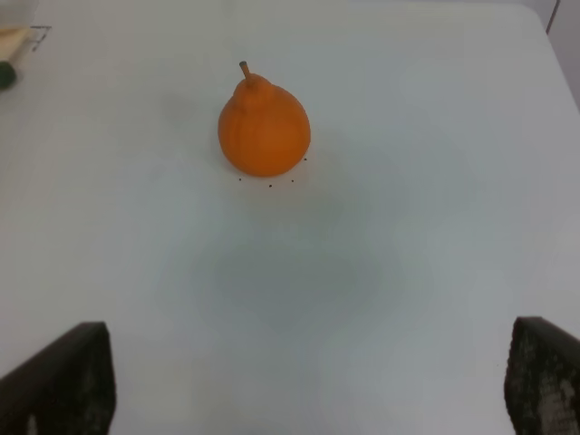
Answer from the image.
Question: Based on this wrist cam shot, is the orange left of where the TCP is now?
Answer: Yep

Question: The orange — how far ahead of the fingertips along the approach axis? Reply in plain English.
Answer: Something like 34.8 cm.

